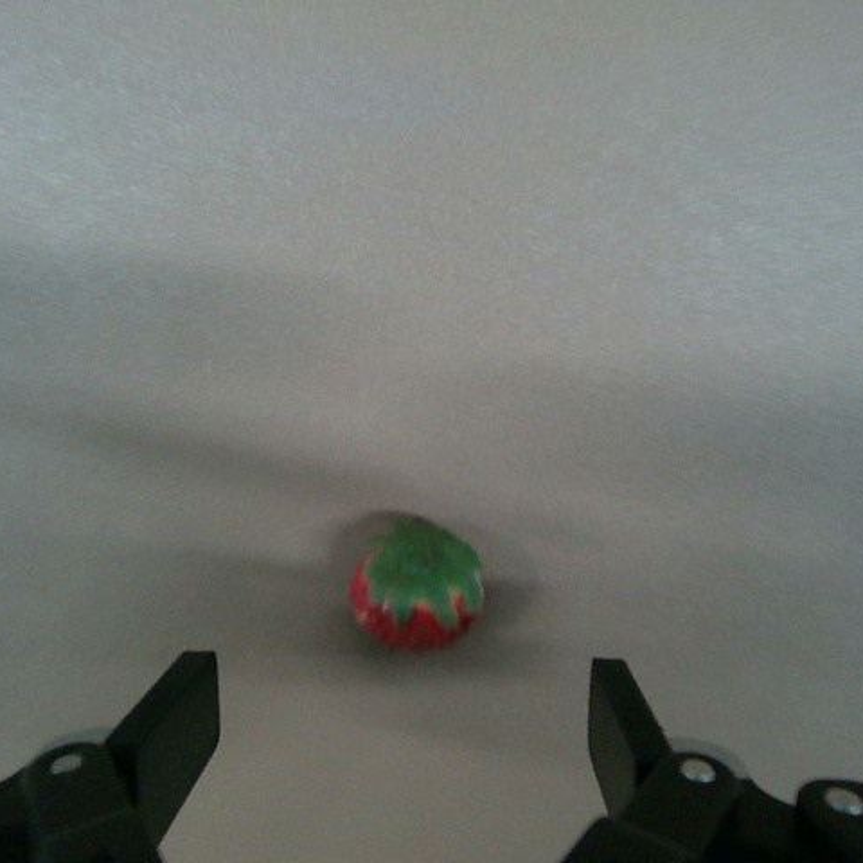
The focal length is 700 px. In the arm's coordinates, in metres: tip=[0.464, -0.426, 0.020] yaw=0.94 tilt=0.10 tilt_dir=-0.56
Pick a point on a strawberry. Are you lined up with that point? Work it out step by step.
Strawberry: at (416, 585)
Spot straight below the gripper: (409, 653)
Offset right in the image ≈ 0.003 m
Offset up in the image ≈ 0.026 m
Image right, in the arm's axes = (cos(yaw), sin(yaw)) = (cos(0.94), sin(0.94)) = (0.590, 0.808)
Image up, in the arm's axes = (-sin(yaw), cos(yaw)) = (-0.808, 0.590)
Move = offset right · image right + offset up · image up = 0.003 · (0.590, 0.808) + 0.026 · (-0.808, 0.590) = (-0.019, 0.018) m
Target = tip + move = (0.464, -0.426) + (-0.019, 0.018) = (0.445, -0.408) m
Length of the move = √((-0.019)² + 0.018²) = 0.026 m
Lined up (within 0.02 m)? 0.026 ≥ 0.02, so no
